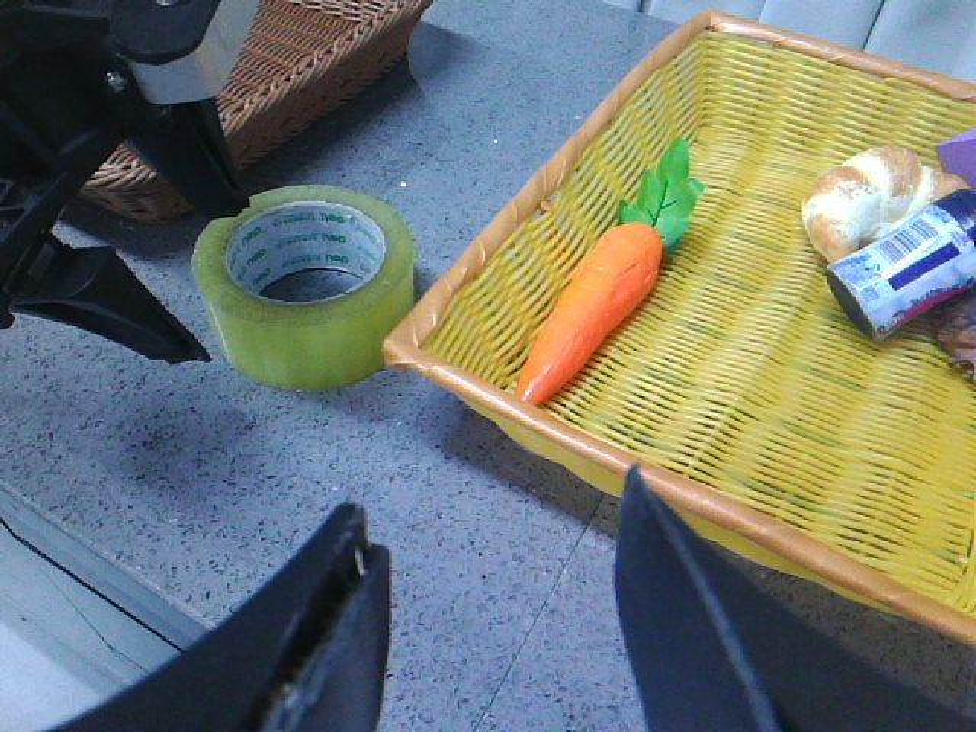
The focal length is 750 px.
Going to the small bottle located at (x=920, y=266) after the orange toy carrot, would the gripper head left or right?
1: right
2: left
1: right
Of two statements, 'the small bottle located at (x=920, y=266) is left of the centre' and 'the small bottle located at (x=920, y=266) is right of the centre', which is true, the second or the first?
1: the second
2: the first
1: the second
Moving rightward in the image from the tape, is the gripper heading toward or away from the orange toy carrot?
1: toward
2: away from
1: toward
